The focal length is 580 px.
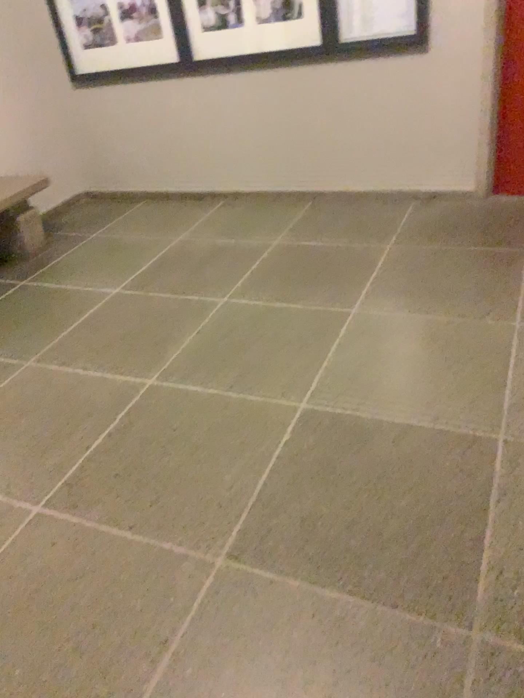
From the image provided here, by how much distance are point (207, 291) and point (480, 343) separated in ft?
4.53

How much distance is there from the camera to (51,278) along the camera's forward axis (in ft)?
11.5

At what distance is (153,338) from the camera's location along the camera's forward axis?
2.70m

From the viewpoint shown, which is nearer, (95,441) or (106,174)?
(95,441)

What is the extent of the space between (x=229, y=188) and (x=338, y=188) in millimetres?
802

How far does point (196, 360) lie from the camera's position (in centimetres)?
250

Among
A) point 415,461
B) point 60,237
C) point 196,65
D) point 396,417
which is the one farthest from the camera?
point 60,237

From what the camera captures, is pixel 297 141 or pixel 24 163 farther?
pixel 24 163

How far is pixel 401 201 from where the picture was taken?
3.59 meters

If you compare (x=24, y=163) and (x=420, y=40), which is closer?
(x=420, y=40)

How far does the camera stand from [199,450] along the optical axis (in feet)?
6.63

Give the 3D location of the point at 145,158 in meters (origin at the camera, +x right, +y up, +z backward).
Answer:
(-0.85, 1.35, -4.25)

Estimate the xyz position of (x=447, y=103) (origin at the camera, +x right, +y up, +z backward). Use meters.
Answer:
(1.05, 1.34, -3.26)

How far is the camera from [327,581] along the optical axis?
152 centimetres

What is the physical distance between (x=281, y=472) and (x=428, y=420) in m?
0.54

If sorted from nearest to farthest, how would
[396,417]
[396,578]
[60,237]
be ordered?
[396,578] → [396,417] → [60,237]

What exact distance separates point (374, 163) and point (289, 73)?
0.75 meters

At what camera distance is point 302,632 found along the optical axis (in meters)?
1.41

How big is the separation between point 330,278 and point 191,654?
1952mm

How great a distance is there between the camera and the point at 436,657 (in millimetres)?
1322

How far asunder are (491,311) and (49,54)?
3.59 m

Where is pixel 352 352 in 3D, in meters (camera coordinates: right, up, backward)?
(0.38, -0.04, -2.39)

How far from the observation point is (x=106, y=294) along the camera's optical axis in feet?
10.4
